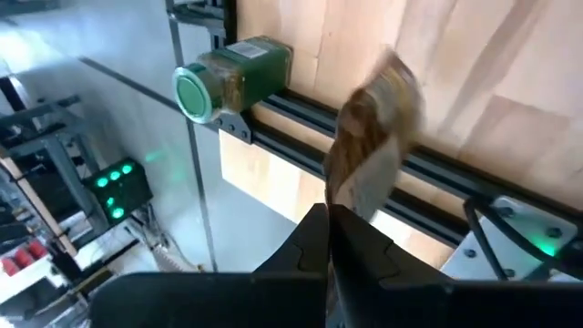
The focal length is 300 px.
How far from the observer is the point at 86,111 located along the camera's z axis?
117.67 inches

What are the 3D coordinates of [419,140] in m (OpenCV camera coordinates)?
(0.107, -0.023, 0.252)

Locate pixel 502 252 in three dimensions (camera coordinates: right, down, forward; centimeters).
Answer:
(16.3, 6.7, 22.8)

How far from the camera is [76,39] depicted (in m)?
2.351

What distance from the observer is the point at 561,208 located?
0.211 meters

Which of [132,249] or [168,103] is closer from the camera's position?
[168,103]

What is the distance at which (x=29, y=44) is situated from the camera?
2879 millimetres

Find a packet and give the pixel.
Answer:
(370, 145)

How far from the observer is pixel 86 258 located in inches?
147.57

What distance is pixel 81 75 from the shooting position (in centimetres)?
263.2

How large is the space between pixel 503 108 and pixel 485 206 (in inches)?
2.89

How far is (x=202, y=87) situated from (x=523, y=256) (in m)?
0.269

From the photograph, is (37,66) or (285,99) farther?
(37,66)

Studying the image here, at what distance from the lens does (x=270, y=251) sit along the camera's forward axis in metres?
2.325

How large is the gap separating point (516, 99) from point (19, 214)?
374.2 cm

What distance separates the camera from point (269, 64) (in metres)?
0.252

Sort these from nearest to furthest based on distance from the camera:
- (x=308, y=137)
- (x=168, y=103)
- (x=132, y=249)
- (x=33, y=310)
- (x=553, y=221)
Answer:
1. (x=553, y=221)
2. (x=308, y=137)
3. (x=168, y=103)
4. (x=33, y=310)
5. (x=132, y=249)

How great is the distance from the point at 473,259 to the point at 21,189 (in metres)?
3.199
